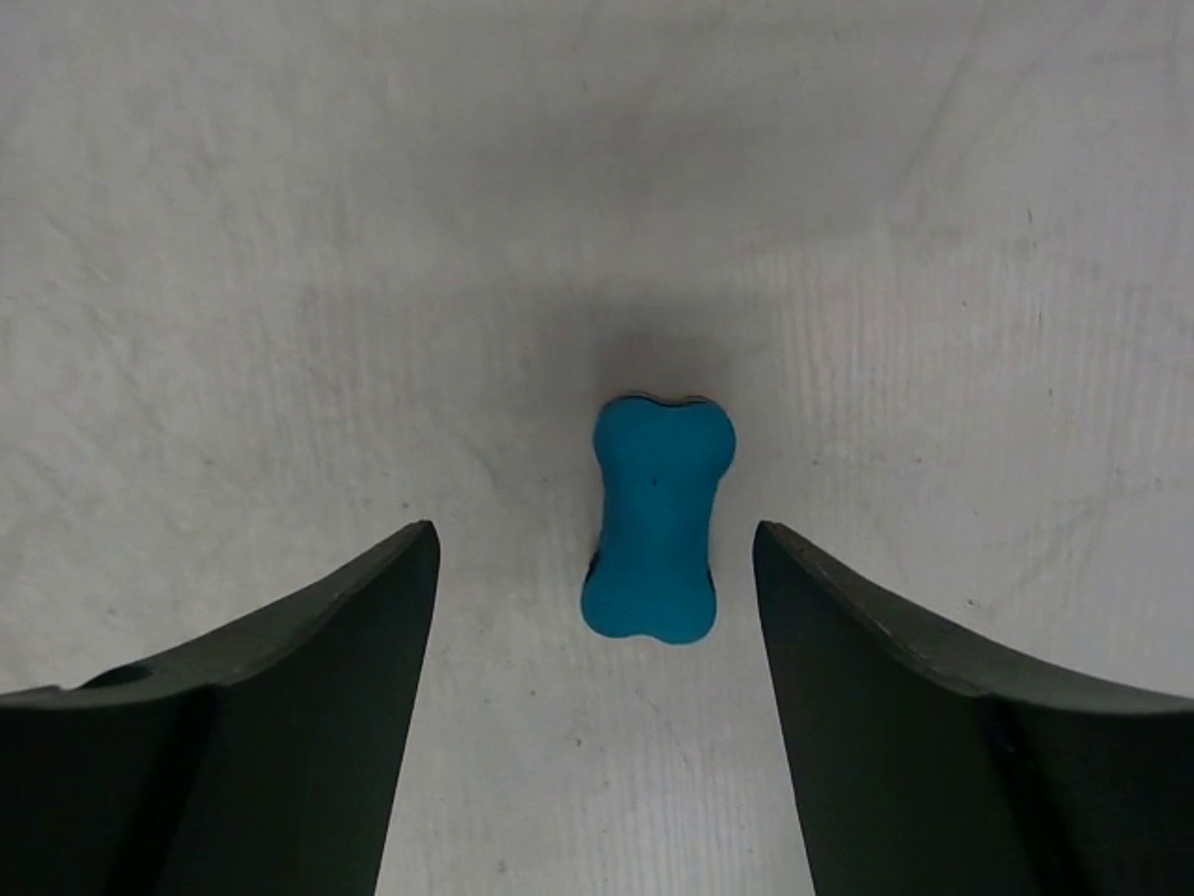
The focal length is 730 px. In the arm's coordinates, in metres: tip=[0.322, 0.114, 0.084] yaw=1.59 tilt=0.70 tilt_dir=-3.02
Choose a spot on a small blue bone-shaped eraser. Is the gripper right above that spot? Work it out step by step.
Small blue bone-shaped eraser: at (665, 452)
Going straight down, the gripper lands at: (612, 482)
Offset right in the image ≈ 0.014 m
Offset up in the image ≈ 0.009 m
Image right, in the arm's axes = (cos(yaw), sin(yaw)) = (cos(1.59), sin(1.59)) = (-0.019, 1.000)
Image up, in the arm's axes = (-sin(yaw), cos(yaw)) = (-1.000, -0.019)
Move = offset right · image right + offset up · image up = 0.014 · (-0.019, 1.000) + 0.009 · (-1.000, -0.019) = (-0.009, 0.014) m
Target = tip + move = (0.322, 0.114) + (-0.009, 0.014) = (0.313, 0.128) m
Distance to move = √((-0.009)² + 0.014²) = 0.017 m
Lined up (within 0.02 m)? 0.017 < 0.02, so yes
